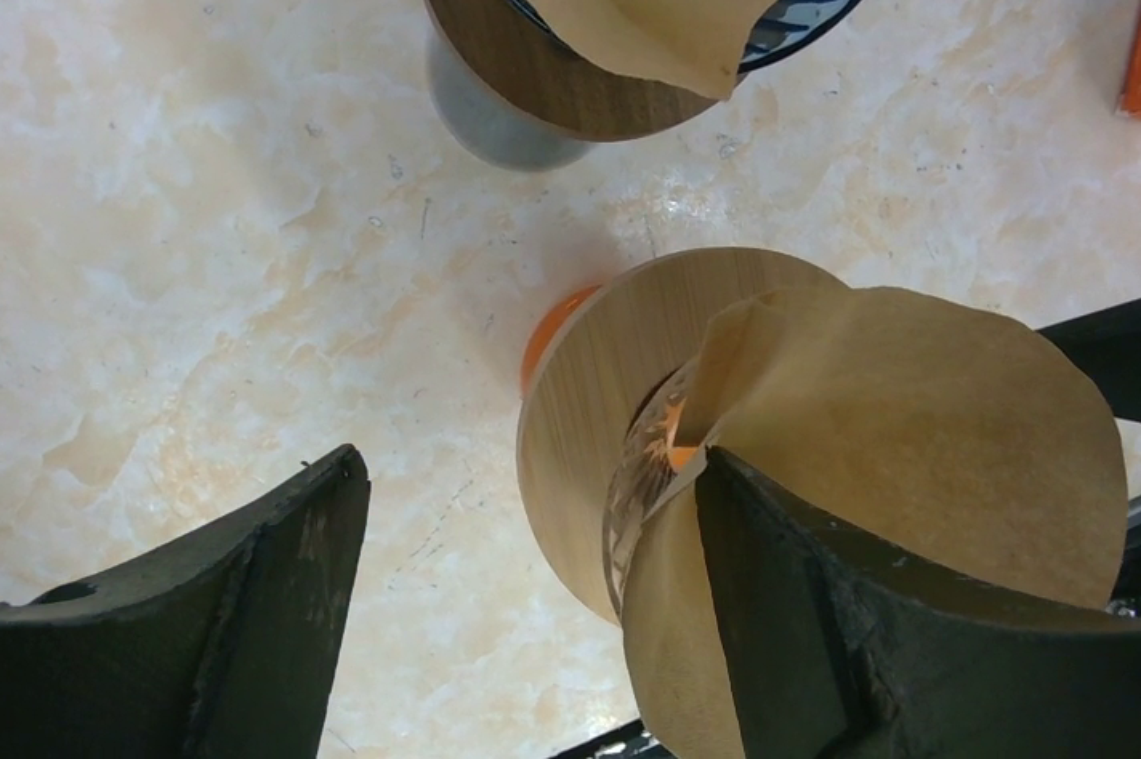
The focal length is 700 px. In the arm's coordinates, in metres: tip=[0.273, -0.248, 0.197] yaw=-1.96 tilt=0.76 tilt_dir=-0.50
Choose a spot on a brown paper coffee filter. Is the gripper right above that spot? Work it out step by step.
Brown paper coffee filter: pixel (667, 37)
Going straight down, the gripper lands at: (515, 429)
Gap right in the picture ~ 0.019 m
Gap up in the picture ~ 0.078 m
Picture right, in the arm's axes = (cos(yaw), sin(yaw)) = (cos(-1.96), sin(-1.96)) = (-0.379, -0.925)
Picture up, in the arm's axes = (-sin(yaw), cos(yaw)) = (0.925, -0.379)
Move = gap right * picture right + gap up * picture up = 0.019 * (-0.379, -0.925) + 0.078 * (0.925, -0.379) = (0.065, -0.047) m
Target = tip + move = (0.273, -0.248) + (0.065, -0.047) = (0.338, -0.295) m
Distance to move = sqrt(0.065**2 + (-0.047)**2) = 0.080 m
Lined up (within 0.02 m)? 0.080 >= 0.02, so no
